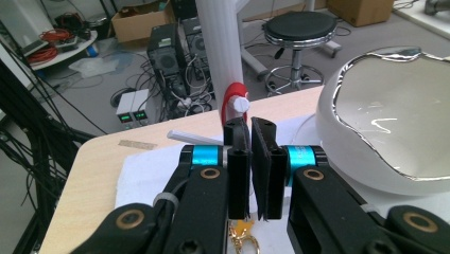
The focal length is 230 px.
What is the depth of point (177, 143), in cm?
34.2
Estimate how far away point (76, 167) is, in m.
0.337
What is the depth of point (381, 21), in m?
1.970
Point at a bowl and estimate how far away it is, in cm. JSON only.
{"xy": [383, 119], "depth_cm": 24.4}
